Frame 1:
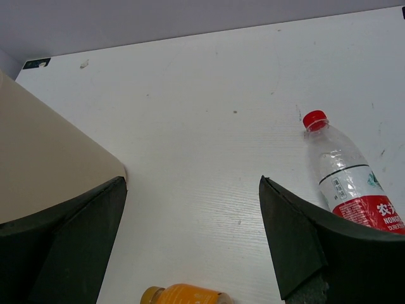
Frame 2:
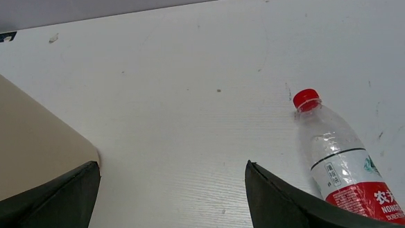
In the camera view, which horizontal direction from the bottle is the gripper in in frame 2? Left.
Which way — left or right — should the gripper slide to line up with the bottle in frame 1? Right.
